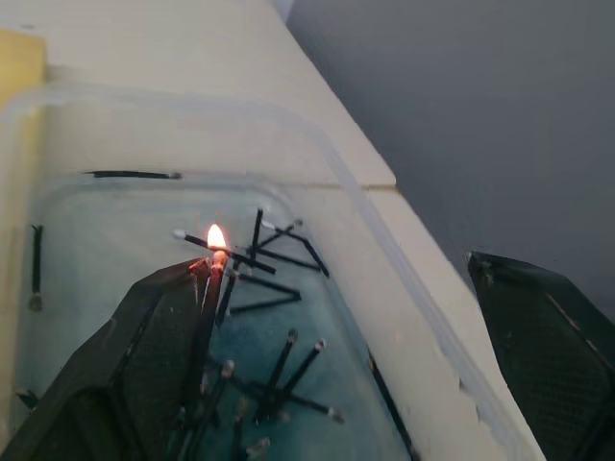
Say how far point (321, 312) is from point (365, 425). (Unit: m) Format: JSON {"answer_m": 0.05}
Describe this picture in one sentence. A dark gripper is over a clear plastic container holding scattered dark sticks that look like used matches, with a small glowing flame at the tip of one stick.
Are the camera and point (120, 331) separated by more than 0.09 m? Format: JSON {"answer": false}
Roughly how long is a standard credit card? About 8.6 centimetres.
Distance from point (431, 248) to the burning match at (215, 278)? (Unit: m) Format: JSON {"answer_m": 0.21}
Please estimate how far point (120, 331) lies from point (492, 311). (Unit: m) Format: JSON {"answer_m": 0.08}
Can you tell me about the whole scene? A clear plastic container with a bluish bottom sits on a pale surface, with many dark, match-like sticks scattered inside it. One upright stick has a small bright flame at its tip. Two black gripper fingers reach in from the lower part of the view, and a plain grey area fills the upper right.
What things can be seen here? A clear plastic container, dark match-like sticks, a small flame, black gripper fingers, a pale surface and part of something yellow.
